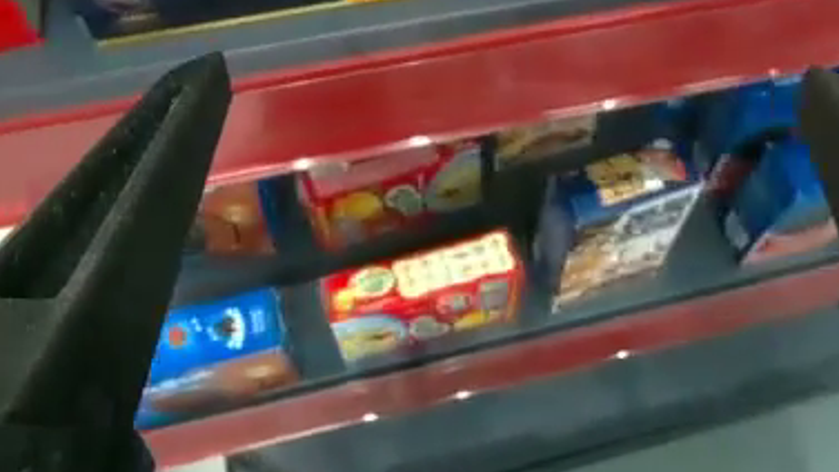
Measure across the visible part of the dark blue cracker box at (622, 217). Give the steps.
True size ≈ 11.3 cm
Endpoints: (534, 250), (699, 189)
Apparent size = √((699 − 534)² + (250 − 189)²) = 176 px
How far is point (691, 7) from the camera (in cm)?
22.6
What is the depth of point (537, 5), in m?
0.223
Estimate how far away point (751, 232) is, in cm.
53.4
